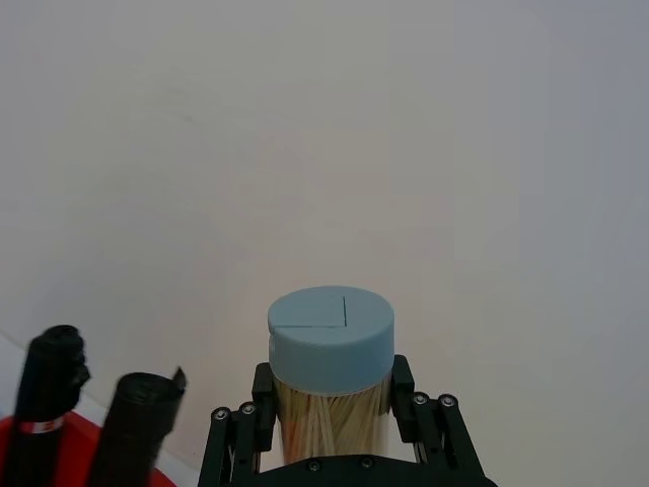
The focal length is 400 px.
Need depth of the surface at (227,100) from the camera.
40.3 cm
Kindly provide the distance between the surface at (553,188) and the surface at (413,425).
25.5 cm
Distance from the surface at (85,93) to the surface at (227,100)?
19.4 cm
